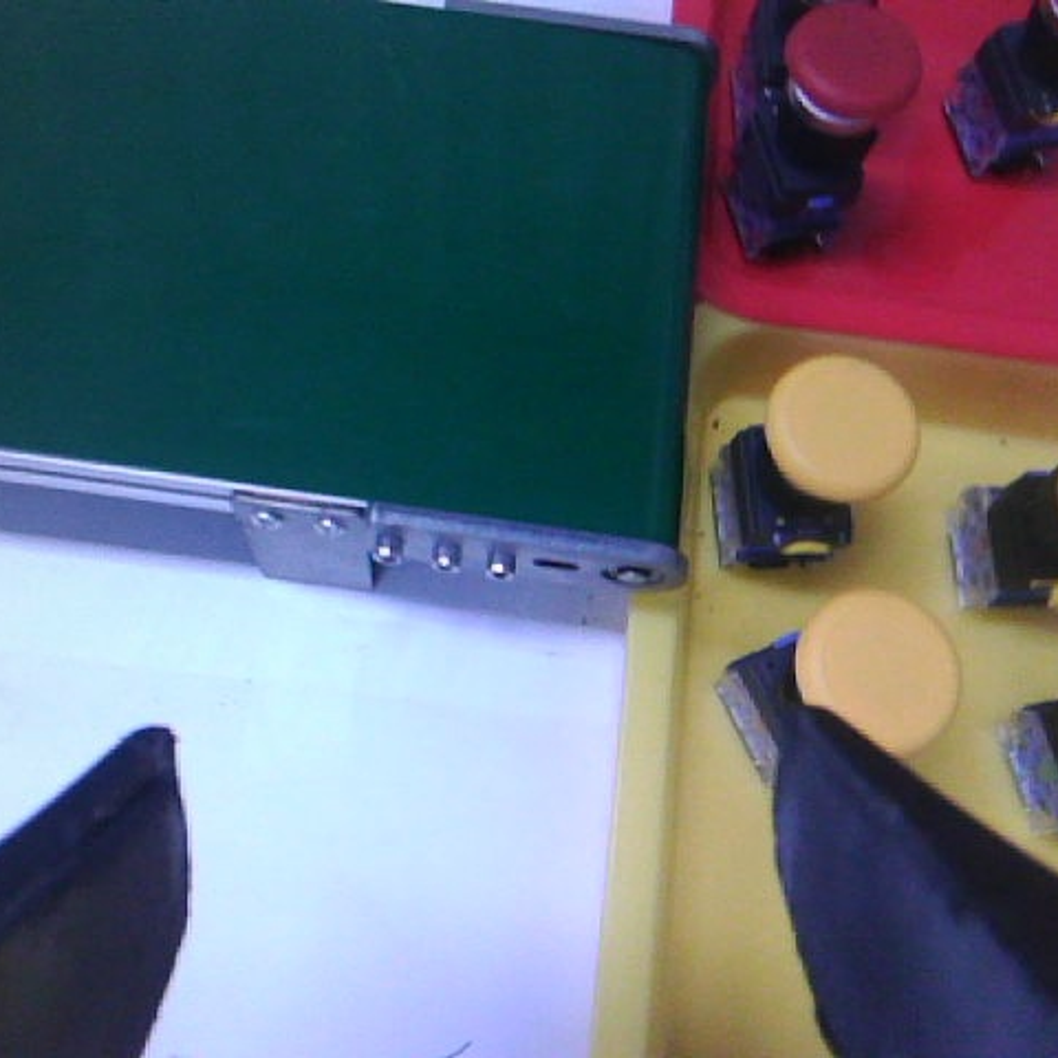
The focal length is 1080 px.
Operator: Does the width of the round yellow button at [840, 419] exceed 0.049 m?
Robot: No
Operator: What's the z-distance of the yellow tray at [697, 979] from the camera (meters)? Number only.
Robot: 0.298
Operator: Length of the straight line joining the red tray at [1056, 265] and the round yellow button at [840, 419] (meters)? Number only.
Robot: 0.166
